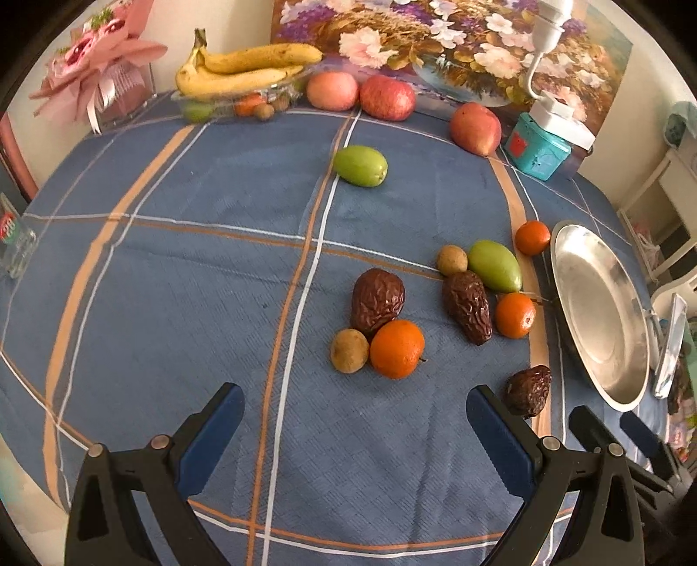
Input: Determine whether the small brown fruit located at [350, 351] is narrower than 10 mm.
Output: nope
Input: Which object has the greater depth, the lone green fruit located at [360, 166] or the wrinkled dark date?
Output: the lone green fruit
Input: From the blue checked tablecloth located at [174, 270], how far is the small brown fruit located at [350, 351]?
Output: 148 mm
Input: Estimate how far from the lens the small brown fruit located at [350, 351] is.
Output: 152 mm
